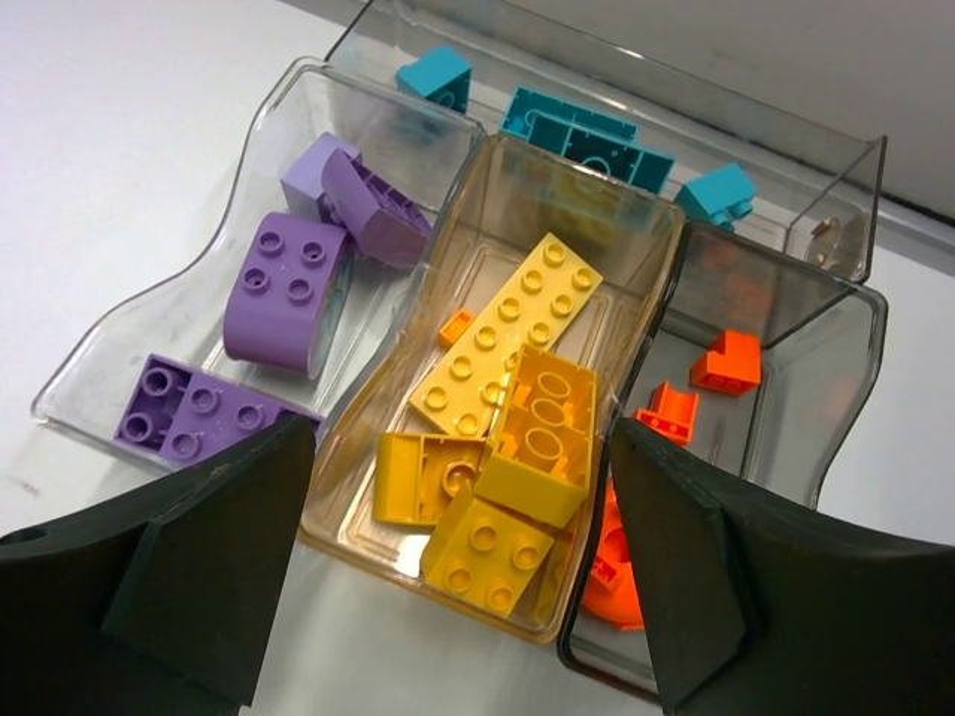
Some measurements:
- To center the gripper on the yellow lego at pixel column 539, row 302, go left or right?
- right
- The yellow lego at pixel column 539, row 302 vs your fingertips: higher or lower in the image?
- higher
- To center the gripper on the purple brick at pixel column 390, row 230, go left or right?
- left
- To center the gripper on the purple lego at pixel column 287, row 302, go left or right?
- left
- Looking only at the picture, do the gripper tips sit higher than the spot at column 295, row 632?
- yes
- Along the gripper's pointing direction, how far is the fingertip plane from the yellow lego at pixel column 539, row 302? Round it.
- 9 cm
